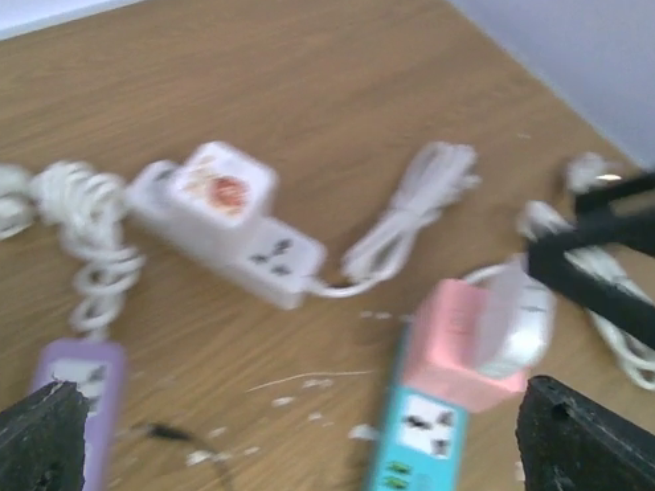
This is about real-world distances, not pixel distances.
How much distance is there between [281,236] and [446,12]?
41.7 cm

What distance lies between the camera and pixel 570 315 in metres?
0.46

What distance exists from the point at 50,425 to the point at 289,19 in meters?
0.58

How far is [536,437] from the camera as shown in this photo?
91mm

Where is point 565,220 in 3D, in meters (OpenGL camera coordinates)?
(0.227, 0.025, -0.508)

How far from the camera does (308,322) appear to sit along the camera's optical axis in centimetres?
40.4

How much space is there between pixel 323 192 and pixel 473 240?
0.462 feet

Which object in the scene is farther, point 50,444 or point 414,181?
point 414,181

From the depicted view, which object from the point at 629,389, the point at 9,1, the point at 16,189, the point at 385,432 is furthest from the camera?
the point at 9,1

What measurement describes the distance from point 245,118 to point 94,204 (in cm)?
17.8

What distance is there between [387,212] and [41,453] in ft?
1.33

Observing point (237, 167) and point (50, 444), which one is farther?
point (237, 167)

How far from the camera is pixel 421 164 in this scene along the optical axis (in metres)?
0.48

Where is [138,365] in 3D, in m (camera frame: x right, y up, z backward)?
(-0.134, -0.085, -0.362)

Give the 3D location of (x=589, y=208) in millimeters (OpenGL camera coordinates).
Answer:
(117, 17, -239)

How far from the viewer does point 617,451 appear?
2.72 inches

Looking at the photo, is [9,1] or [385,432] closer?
[385,432]

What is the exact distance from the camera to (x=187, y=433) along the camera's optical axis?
1.138 ft

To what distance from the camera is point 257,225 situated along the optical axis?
387 millimetres

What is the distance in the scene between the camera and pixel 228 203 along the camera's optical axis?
33.6 centimetres

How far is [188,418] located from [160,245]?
138 millimetres

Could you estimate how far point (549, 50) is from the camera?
2.106 feet

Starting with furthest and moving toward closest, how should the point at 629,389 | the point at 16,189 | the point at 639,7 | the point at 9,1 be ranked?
the point at 639,7, the point at 9,1, the point at 629,389, the point at 16,189
